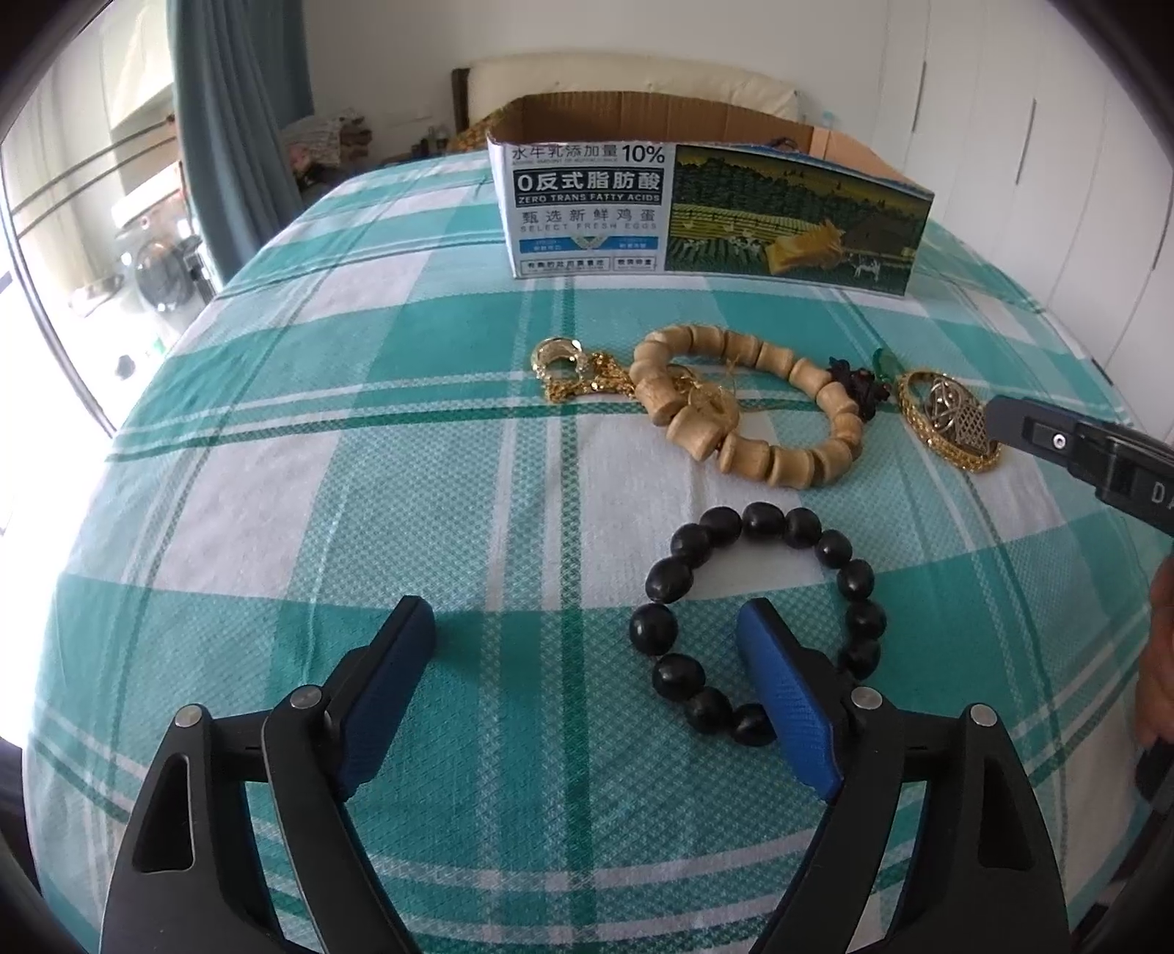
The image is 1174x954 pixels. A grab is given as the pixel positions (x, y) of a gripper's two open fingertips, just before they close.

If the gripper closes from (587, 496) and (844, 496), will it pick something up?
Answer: No

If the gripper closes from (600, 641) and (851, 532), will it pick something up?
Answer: Yes

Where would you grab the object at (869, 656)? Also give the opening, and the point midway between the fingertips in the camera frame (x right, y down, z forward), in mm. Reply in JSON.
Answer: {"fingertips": [[611, 665], [877, 572]], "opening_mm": 90, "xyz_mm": [51, 36, 115]}

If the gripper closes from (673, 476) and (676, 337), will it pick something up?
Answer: Yes

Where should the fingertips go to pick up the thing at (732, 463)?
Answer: [[774, 430], [887, 444]]

